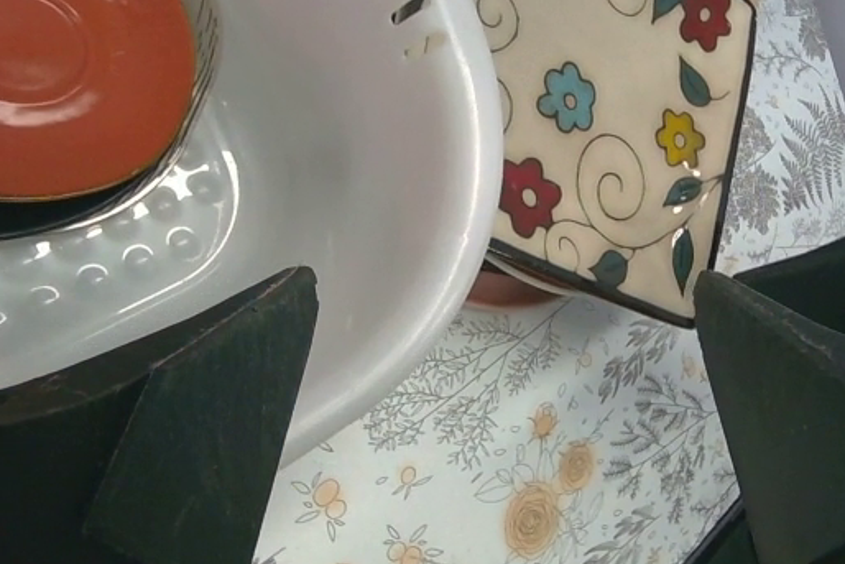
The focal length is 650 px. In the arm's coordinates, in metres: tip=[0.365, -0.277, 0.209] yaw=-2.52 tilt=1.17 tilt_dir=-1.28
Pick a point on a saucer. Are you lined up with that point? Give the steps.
Saucer: pixel (618, 36)
Spot straight below the gripper: (415, 291)
Gap right in the picture ≈ 0.151 m
Gap up in the picture ≈ 0.142 m
Picture right, in the arm's axes = (cos(yaw), sin(yaw)) = (cos(-2.52), sin(-2.52)) = (-0.813, -0.582)
Picture up, in the arm's axes = (-sin(yaw), cos(yaw)) = (0.582, -0.813)
Move = gap right × picture right + gap up × picture up = 0.151 × (-0.813, -0.582) + 0.142 × (0.582, -0.813) = (-0.040, -0.203) m
New position = tip + move = (0.365, -0.277) + (-0.040, -0.203) = (0.325, -0.480) m
Distance to move = √((-0.040)² + (-0.203)²) = 0.207 m
Lined up (within 0.02 m)? 0.207 ≥ 0.02, so no
